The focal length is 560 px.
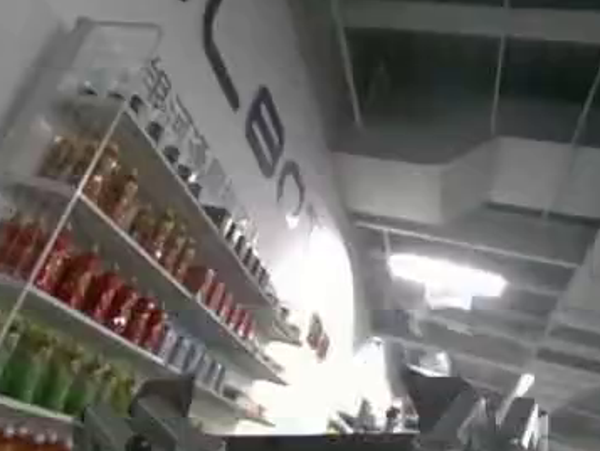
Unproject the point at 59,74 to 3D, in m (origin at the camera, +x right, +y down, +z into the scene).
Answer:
(-0.797, -0.496, 1.833)

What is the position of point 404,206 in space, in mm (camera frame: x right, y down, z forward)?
(1008, -182, 5486)

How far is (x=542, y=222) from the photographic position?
5.85m

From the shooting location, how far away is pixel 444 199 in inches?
201.20

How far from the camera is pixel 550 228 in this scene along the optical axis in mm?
5796

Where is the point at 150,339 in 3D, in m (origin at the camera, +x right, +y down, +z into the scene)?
(-0.619, 0.469, 2.259)

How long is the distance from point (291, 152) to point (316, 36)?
88.8cm

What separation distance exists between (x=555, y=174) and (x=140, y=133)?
4.03 metres

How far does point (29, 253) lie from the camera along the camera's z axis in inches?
64.92

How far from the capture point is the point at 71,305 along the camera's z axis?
69.50 inches

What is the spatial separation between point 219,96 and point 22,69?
1.35m

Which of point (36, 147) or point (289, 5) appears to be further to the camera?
point (289, 5)

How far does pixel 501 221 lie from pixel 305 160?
2.61 metres

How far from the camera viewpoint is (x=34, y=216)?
173.8 centimetres

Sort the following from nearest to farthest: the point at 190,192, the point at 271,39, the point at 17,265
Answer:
the point at 17,265 → the point at 190,192 → the point at 271,39

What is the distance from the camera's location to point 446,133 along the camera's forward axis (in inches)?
190.60

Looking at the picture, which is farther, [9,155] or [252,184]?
[252,184]

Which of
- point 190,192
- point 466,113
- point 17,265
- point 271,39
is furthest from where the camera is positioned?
point 466,113

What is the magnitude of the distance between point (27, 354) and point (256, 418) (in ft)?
7.92

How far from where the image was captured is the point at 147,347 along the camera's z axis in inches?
88.28

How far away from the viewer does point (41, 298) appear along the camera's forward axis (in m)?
1.59

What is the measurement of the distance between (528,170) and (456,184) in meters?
0.62

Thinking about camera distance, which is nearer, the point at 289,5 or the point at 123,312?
the point at 123,312
